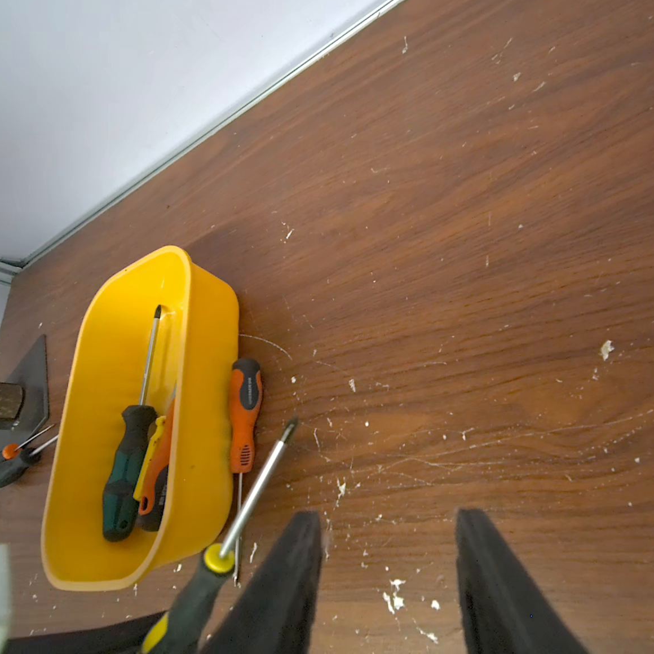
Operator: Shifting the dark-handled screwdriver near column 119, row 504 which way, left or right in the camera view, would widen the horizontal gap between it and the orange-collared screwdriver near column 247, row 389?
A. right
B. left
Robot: B. left
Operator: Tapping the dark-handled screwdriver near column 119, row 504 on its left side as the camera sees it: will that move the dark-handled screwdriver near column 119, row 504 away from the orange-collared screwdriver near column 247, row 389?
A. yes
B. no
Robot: B. no
